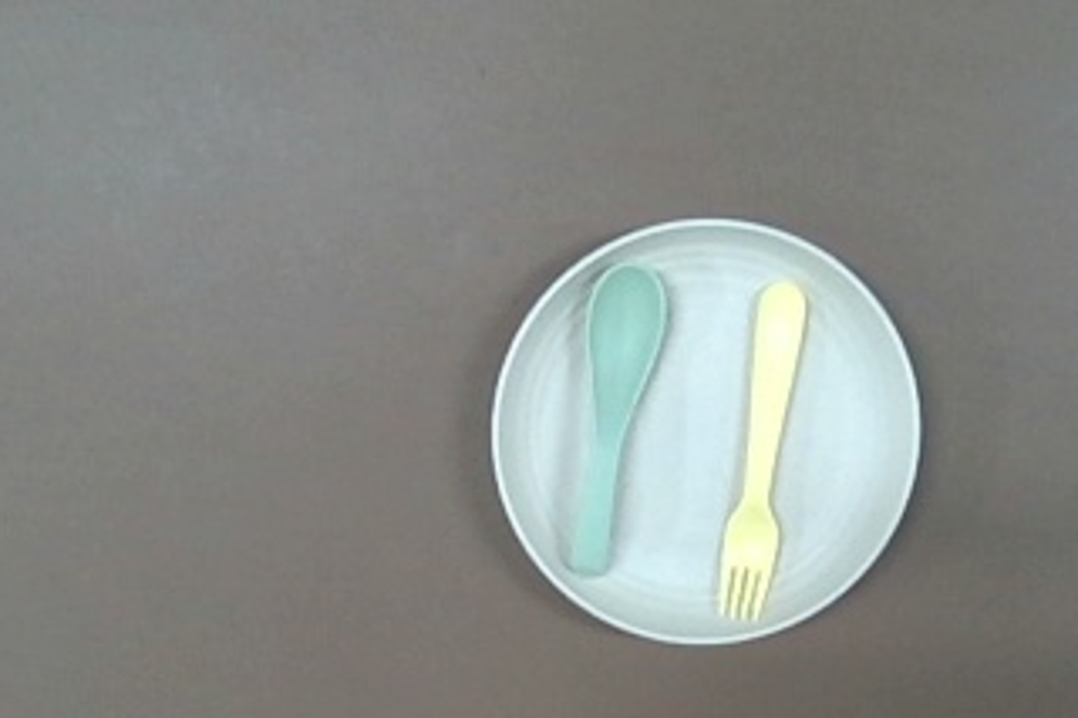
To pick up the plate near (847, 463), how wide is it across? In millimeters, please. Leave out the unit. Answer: 203
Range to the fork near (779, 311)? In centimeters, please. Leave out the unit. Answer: 60.9
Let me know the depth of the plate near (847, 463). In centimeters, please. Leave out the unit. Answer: 62.9
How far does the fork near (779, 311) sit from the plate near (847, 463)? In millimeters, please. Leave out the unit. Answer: 81
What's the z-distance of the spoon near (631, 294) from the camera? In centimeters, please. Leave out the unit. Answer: 60.6
